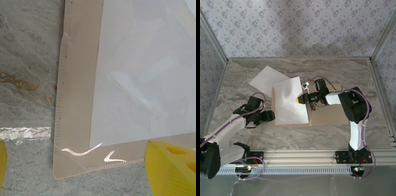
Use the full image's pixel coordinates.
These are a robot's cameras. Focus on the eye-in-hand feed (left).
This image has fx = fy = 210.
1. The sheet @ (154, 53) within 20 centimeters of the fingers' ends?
yes
